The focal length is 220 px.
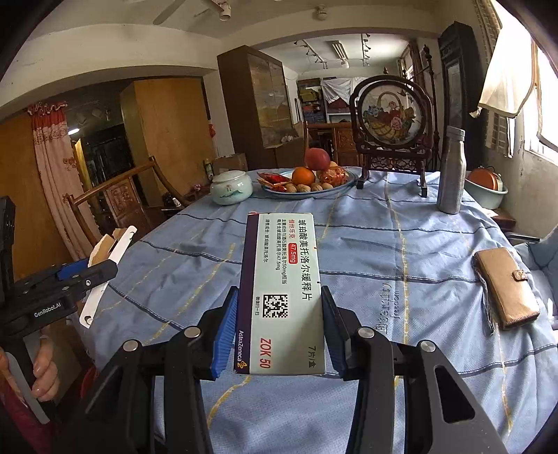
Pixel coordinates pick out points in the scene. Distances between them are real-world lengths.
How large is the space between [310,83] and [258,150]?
11.638 ft

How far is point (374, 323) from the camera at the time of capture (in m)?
0.23

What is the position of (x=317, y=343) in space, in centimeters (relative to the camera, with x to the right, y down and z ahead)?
(1.8, 5.1, 9.4)

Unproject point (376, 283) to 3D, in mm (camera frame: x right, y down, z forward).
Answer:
(138, 67, 285)

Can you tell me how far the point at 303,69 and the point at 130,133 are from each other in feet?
13.35

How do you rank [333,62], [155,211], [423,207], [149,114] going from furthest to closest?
[333,62], [155,211], [149,114], [423,207]

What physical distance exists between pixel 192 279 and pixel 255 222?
0.876 ft

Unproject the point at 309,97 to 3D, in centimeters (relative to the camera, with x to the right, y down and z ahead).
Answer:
(72.0, -353.2, 458.5)

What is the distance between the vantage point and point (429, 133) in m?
0.46

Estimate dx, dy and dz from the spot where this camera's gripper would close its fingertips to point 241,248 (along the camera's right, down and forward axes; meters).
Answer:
(-0.079, -0.015, 0.284)

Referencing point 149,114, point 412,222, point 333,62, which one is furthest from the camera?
point 333,62

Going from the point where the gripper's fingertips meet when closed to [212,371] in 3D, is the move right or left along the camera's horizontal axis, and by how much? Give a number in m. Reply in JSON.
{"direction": "left", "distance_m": 0.024}

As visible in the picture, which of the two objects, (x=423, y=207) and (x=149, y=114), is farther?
(x=149, y=114)

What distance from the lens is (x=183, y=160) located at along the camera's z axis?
214.2 cm

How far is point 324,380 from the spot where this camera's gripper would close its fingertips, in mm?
125

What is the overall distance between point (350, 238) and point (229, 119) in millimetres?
2564

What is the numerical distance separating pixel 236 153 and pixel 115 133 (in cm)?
260.0

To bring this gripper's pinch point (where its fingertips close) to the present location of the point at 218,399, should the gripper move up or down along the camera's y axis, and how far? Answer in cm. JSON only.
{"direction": "down", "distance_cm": 12.1}

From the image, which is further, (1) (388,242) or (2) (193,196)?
(2) (193,196)

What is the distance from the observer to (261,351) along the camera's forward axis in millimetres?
92

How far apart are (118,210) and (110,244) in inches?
34.51

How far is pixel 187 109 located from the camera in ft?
6.64

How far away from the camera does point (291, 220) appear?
14.1 cm

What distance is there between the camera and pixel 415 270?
0.28 metres

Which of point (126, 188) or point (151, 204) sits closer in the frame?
point (126, 188)

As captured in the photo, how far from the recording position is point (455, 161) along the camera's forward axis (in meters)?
0.36

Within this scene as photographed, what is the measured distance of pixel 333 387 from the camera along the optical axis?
166mm
